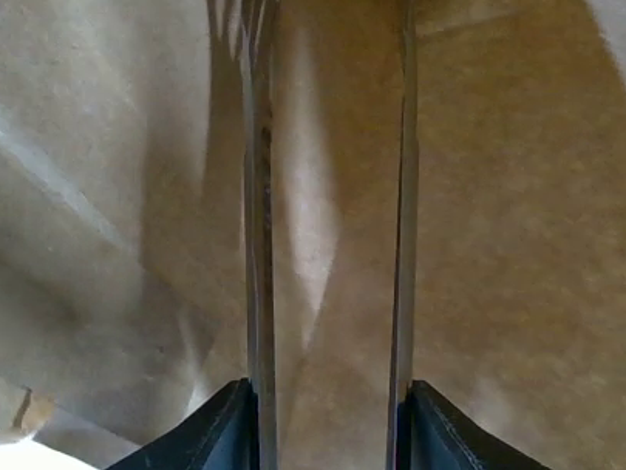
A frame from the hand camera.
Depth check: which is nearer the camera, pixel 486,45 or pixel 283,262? pixel 283,262
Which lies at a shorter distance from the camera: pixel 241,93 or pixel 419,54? pixel 241,93
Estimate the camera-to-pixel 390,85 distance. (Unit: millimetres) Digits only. 255
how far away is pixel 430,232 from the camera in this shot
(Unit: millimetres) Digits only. 202
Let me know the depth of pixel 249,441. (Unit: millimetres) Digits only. 131
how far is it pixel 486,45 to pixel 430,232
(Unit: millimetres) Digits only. 92
